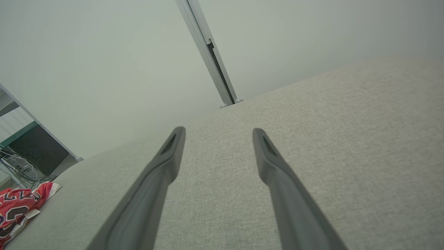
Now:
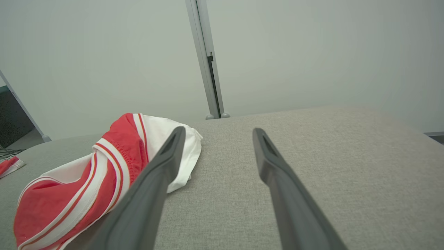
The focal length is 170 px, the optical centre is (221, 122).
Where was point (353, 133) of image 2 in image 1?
[384, 86]
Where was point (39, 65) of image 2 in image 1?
[54, 94]
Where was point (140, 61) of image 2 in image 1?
[143, 66]
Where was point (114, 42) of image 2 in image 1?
[114, 54]
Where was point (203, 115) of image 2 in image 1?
[217, 105]
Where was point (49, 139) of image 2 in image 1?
[81, 159]
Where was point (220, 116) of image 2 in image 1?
[233, 102]
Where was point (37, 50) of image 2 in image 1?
[49, 79]
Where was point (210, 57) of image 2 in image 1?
[210, 44]
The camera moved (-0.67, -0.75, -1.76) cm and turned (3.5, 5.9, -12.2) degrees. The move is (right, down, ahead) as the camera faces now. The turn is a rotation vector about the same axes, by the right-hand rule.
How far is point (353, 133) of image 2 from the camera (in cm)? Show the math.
Match in image 1: (384, 86)
Lens distortion: too large to triangulate
Depth ≈ 29.6 cm
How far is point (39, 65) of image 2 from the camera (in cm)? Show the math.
Match in image 1: (54, 94)
Lens distortion: too large to triangulate
Depth ≈ 70.8 cm
